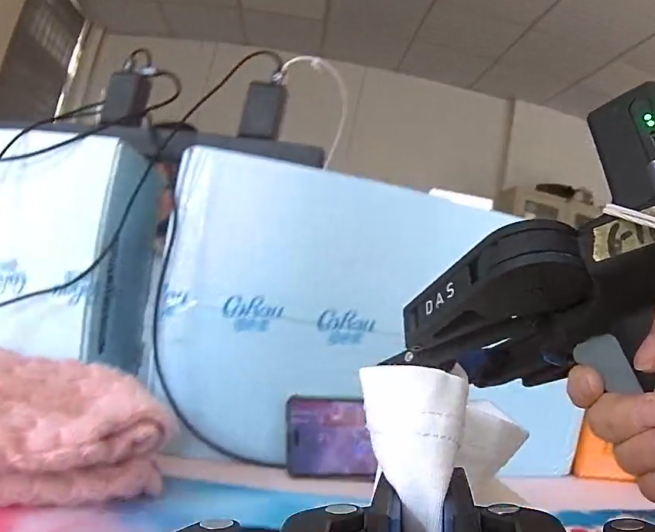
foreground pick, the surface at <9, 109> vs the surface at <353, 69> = The surface at <9, 109>.
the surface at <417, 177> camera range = 4.36 m.
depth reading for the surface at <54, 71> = 3.82 m.
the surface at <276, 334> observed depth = 0.52 m.
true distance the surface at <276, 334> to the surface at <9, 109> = 3.61 m.
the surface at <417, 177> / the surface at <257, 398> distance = 4.00 m.
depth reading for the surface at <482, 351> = 0.24 m.
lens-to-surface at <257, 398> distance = 0.51 m.
